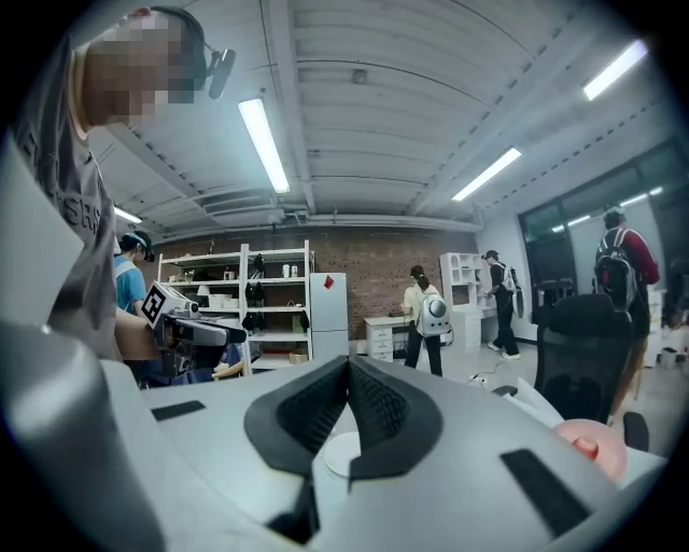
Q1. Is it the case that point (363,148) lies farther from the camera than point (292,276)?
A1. No

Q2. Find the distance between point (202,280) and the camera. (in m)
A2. 2.22m

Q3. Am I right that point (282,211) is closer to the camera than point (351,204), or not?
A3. Yes

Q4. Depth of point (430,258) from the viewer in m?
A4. 3.21m

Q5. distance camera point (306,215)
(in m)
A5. 2.63m

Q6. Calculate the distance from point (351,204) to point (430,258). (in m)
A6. 1.96m

